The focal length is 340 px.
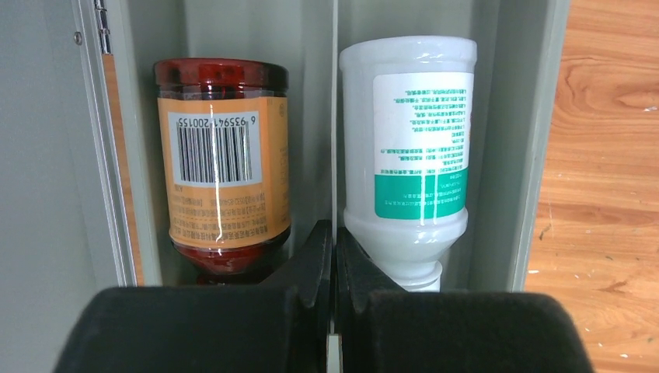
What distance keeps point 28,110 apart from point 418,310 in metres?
0.18

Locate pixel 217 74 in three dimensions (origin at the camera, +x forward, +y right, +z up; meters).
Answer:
(0.102, -0.036, 0.035)

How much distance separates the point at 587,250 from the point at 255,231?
0.29 meters

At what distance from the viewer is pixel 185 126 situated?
0.348 feet

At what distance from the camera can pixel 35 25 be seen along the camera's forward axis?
0.14m

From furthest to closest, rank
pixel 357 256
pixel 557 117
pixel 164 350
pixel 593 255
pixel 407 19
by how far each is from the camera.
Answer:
1. pixel 593 255
2. pixel 557 117
3. pixel 407 19
4. pixel 357 256
5. pixel 164 350

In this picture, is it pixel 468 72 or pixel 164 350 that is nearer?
pixel 164 350

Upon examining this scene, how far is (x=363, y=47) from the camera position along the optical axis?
0.11 metres

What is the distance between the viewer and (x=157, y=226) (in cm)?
12.3

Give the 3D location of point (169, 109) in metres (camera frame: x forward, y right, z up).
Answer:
(0.107, -0.053, 0.026)

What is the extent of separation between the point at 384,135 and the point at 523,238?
6.5 centimetres

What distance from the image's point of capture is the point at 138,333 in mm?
32

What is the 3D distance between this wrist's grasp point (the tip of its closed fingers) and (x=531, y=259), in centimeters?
21.4

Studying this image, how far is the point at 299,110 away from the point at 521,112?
85mm

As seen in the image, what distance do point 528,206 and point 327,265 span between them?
7.6 centimetres

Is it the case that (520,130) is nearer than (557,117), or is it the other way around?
(520,130)

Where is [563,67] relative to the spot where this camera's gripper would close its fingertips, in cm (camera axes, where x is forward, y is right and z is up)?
(9.6, 16.9, 10.9)

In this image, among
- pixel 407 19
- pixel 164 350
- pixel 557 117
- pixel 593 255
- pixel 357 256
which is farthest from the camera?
pixel 593 255

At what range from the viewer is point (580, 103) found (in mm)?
251

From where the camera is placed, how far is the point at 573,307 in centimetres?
28.9

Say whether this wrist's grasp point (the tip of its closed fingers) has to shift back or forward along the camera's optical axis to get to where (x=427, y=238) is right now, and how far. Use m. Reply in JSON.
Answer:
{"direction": "back", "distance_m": 0.035}

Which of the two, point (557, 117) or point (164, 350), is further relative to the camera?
point (557, 117)

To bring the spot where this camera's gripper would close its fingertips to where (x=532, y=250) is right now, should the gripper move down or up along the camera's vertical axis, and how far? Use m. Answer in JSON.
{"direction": "down", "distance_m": 0.032}

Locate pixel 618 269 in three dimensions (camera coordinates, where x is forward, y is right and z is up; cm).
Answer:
(28.2, 24.1, -6.7)

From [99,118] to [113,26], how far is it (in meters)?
0.04

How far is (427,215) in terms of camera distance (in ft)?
0.37

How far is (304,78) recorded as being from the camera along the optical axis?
0.459ft
